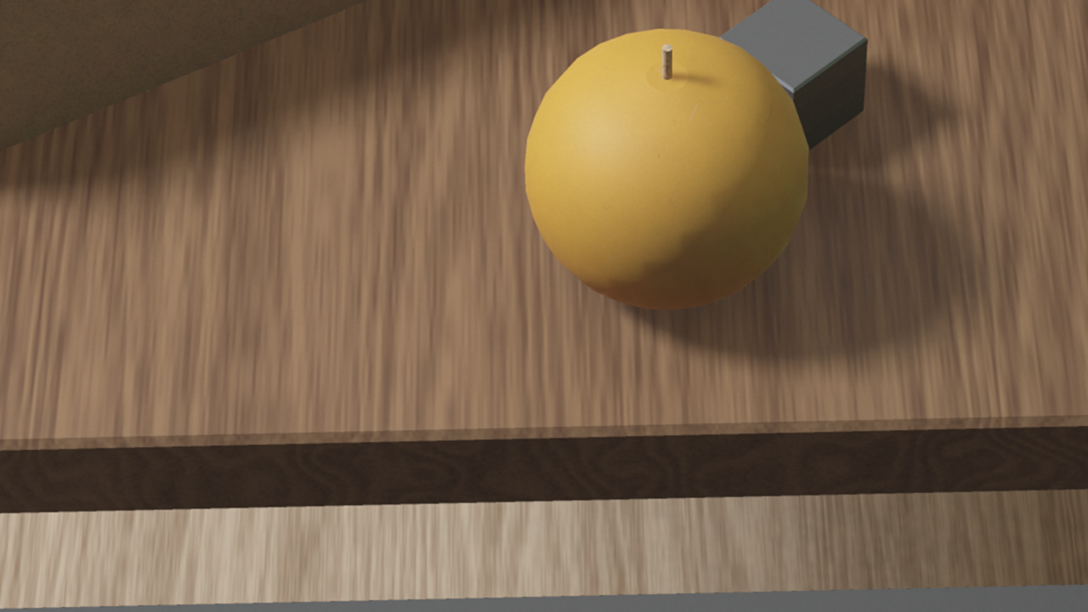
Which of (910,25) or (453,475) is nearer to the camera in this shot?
(453,475)

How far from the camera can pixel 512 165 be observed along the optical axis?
3.380 feet

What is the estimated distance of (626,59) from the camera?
3.158ft

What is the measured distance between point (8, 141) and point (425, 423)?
15.3cm

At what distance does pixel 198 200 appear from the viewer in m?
1.02

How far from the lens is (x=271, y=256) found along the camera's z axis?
1010mm

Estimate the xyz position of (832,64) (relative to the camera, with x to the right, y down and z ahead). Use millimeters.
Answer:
(77, -65, 1013)

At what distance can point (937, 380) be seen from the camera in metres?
0.98

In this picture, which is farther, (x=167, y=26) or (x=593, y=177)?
(x=167, y=26)

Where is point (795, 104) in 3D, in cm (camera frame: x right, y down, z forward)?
(6.7, -5.4, 101.1)

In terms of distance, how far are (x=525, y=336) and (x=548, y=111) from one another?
62mm

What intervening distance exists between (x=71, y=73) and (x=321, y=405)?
0.13 m

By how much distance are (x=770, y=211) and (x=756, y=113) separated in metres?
0.03

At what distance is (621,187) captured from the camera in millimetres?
948

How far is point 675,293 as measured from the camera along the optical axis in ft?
3.16

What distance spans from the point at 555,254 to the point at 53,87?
0.15 metres

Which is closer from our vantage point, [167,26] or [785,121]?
[785,121]

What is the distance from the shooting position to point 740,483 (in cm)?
98.4

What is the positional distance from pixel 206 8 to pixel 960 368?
0.759 feet

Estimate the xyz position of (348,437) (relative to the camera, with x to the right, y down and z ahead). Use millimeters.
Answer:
(-50, 34, 970)

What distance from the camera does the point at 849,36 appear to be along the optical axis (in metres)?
1.02
